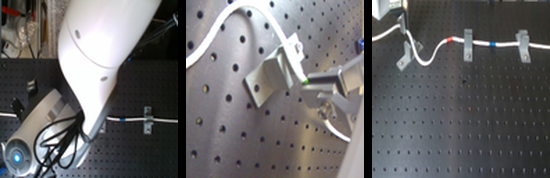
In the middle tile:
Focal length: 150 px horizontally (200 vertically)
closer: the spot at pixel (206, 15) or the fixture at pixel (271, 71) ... the spot at pixel (206, 15)
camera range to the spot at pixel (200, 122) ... 13.7cm
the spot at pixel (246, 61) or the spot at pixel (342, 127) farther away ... the spot at pixel (342, 127)
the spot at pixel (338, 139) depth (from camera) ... 27.8cm
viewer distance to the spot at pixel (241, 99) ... 15.3cm
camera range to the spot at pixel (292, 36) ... 18.8cm
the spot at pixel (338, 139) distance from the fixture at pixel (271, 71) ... 20.0cm
